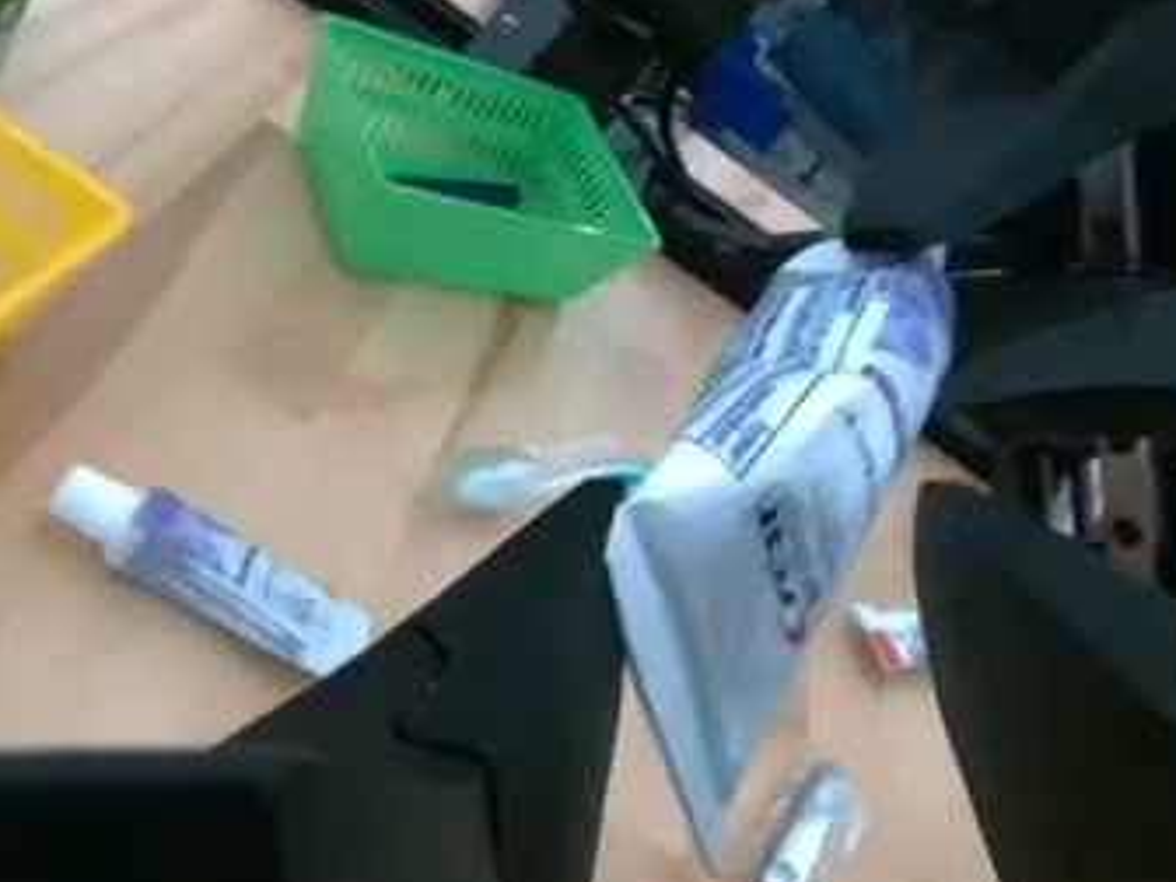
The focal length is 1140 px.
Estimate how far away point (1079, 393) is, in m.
0.196
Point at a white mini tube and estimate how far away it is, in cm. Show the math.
Pixel: (180, 554)
Endpoints: (186, 608), (231, 533)
Size in the image = √((231 - 186)² + (608 - 533)²) = 87 px
Physical size ≈ 2.4 cm
Depth = focal length · physical size / size in the image = 1140 · 2.4 / 87 = 31.4 cm
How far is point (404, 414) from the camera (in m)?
0.440
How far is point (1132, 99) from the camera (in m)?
0.170
